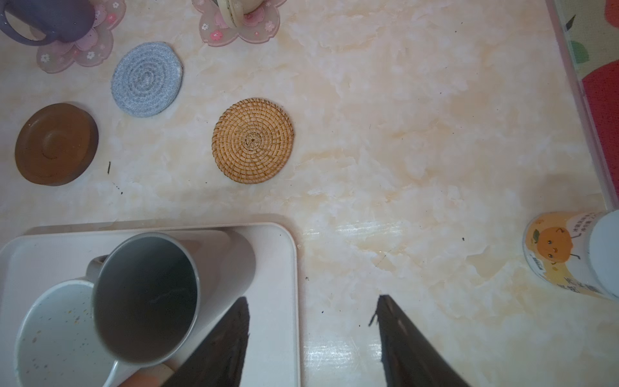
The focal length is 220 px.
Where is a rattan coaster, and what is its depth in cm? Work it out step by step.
Pixel: (254, 132)
Edges: (230, 178), (274, 103)
Size in pixels = √((274 - 230)² + (178 - 103)²) = 87 px
Actual size ≈ 10.7 cm
Distance = focal length × actual size / size in pixels = 220 × 10.7 / 87 = 27.1 cm
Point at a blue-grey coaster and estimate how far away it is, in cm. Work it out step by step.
Pixel: (147, 77)
Edges: (116, 103), (177, 57)
Size in pixels = √((177 - 116)² + (103 - 57)²) = 76 px
Actual size ≈ 10.5 cm
Distance = focal length × actual size / size in pixels = 220 × 10.5 / 76 = 30.4 cm
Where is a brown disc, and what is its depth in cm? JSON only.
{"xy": [56, 144], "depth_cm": 29.9}
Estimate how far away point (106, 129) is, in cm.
30.6
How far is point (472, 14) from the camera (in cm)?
29.2
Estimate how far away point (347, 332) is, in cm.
24.0
